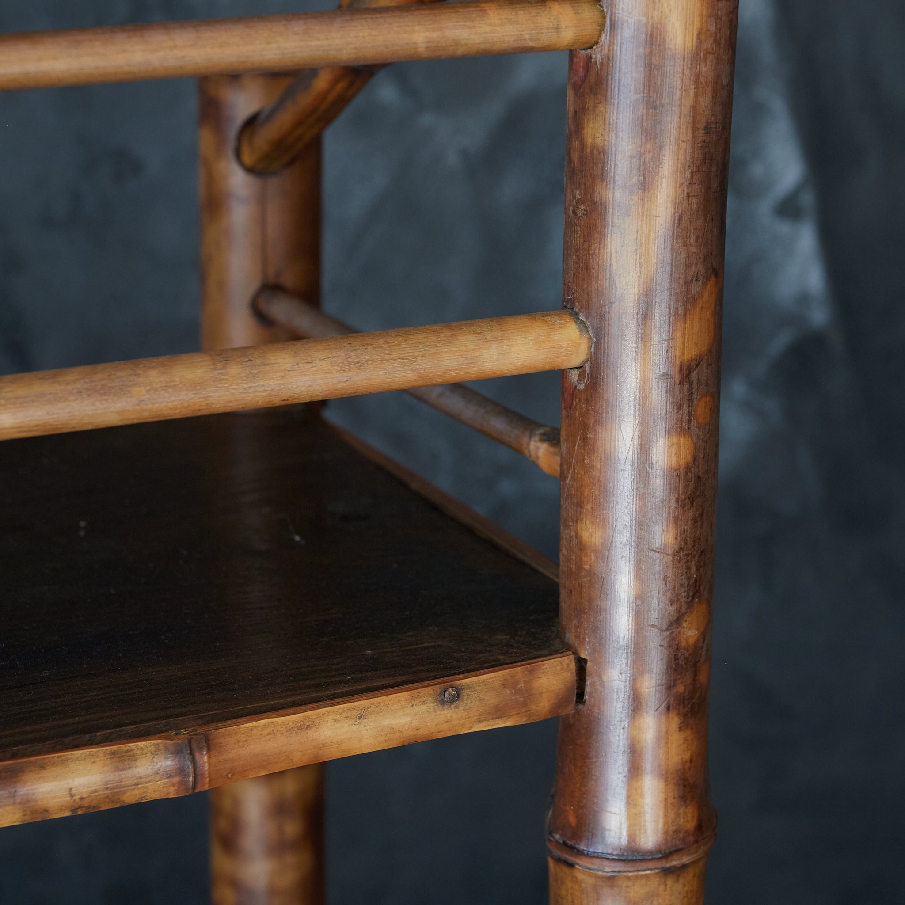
* **the point at 626,538 camera range:** 18.2 in
* **the thin bamboo dowel at 435,397 z distance from camera:** 22.2 in
* **measured depth of the point at 655,732:** 18.7 in
